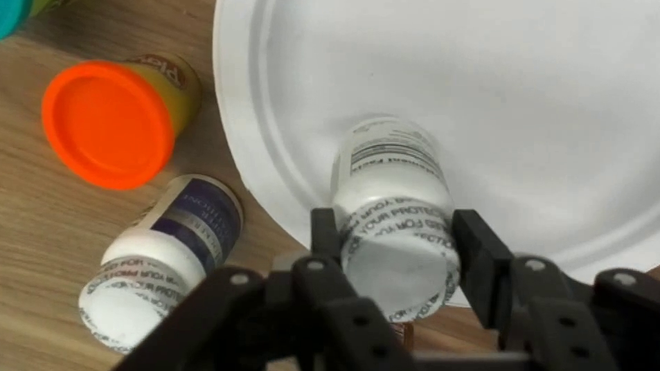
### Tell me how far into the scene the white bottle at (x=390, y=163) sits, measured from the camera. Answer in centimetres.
Depth: 18 cm.

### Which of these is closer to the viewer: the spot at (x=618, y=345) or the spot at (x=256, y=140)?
The spot at (x=618, y=345) is closer.

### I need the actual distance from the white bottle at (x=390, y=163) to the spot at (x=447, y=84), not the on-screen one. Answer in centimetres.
The distance is about 6 cm.

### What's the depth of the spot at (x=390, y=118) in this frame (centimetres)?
Roughly 22 cm.

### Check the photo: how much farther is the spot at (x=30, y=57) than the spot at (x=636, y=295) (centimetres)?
It's 12 cm farther away.

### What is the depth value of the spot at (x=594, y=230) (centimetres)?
Approximately 23 cm.

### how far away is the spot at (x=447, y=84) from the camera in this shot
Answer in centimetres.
22 cm or so.

